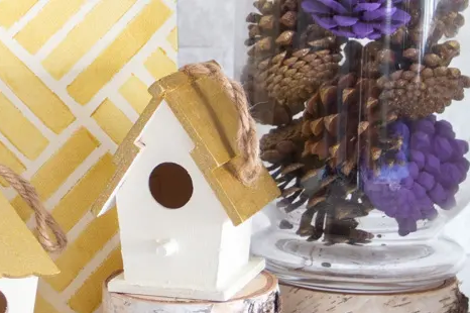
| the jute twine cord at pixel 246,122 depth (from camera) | 0.721 metres |
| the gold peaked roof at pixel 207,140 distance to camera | 0.727 metres |
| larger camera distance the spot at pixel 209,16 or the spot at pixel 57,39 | The spot at pixel 209,16 |
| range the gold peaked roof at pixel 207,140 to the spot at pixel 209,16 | 0.225 metres |
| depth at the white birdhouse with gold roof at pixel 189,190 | 0.763 metres |
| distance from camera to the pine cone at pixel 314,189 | 0.799 metres |
